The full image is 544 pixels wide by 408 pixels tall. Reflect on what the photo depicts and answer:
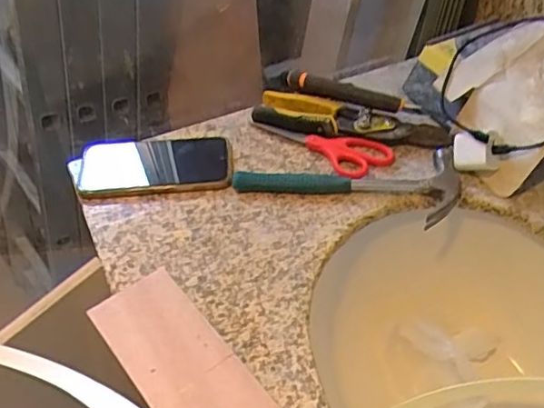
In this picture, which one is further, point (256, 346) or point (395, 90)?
point (395, 90)

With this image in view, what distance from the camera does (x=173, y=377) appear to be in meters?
0.489

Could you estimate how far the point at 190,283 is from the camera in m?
0.574

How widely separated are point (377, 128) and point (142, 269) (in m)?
0.319

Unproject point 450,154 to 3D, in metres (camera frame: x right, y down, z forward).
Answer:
(0.205, -0.057, 0.650)

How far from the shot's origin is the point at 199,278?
0.578 meters

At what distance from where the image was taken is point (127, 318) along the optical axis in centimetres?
53.0

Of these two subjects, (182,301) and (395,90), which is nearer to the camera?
(182,301)

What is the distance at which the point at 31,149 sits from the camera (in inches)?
58.09

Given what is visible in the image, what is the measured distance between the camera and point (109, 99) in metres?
1.050

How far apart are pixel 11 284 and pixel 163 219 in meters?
1.346

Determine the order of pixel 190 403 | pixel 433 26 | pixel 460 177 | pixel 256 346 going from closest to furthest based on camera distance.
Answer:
pixel 190 403 → pixel 256 346 → pixel 460 177 → pixel 433 26

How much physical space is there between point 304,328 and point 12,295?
1.528 metres

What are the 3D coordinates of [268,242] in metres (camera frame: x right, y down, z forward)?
(-0.004, 0.040, 0.602)

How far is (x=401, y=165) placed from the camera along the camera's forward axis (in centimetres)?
67.3

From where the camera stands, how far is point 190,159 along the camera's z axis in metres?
0.742

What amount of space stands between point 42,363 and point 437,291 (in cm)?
50.8

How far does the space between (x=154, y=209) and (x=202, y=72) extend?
14.44 inches

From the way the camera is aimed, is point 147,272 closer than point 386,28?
Yes

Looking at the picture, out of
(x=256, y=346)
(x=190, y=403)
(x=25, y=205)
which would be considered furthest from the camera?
(x=25, y=205)

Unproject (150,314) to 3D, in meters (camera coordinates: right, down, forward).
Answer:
(-0.112, 0.102, 0.532)

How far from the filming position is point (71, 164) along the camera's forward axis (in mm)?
698

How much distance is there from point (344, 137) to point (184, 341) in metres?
0.320
